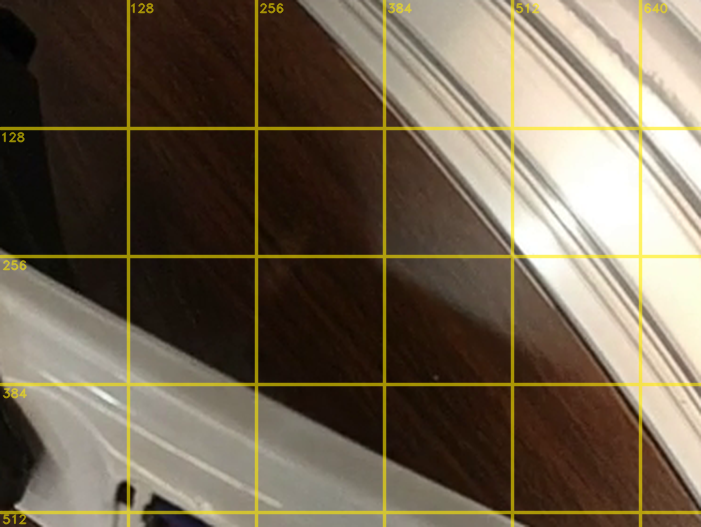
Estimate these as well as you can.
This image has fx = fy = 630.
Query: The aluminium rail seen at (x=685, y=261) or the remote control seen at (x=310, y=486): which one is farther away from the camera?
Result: aluminium rail
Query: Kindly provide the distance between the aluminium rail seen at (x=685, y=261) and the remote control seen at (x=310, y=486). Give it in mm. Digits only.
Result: 121
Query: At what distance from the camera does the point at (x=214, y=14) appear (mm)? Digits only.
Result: 209
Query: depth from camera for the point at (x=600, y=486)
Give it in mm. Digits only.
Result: 158
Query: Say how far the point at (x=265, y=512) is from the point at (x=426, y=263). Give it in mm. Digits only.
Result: 108
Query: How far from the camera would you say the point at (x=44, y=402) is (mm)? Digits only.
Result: 87
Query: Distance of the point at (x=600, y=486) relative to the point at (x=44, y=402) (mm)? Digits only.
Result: 142
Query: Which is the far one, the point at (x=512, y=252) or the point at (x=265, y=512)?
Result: point at (x=512, y=252)
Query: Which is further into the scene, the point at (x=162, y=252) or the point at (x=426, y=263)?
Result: point at (x=162, y=252)
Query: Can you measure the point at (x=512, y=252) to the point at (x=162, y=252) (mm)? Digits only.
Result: 119
